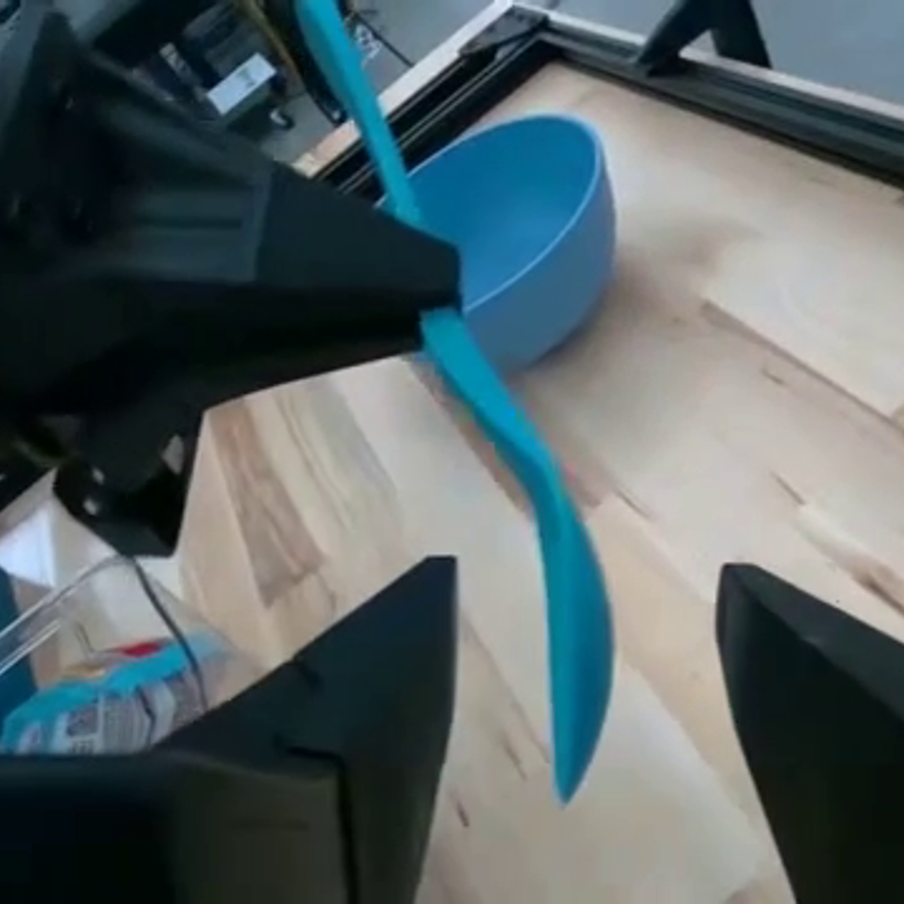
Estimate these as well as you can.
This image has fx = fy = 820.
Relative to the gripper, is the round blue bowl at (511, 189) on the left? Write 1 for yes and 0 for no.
1
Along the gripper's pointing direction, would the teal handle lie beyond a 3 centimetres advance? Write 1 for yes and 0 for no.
0
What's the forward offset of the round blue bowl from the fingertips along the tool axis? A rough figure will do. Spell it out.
thirty-eight centimetres
